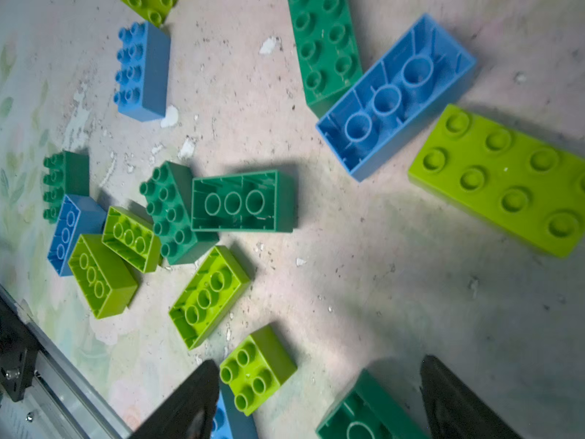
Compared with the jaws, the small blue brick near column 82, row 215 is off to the left.
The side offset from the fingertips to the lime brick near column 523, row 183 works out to 0.08 metres to the right.
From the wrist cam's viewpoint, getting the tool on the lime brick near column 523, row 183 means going up.
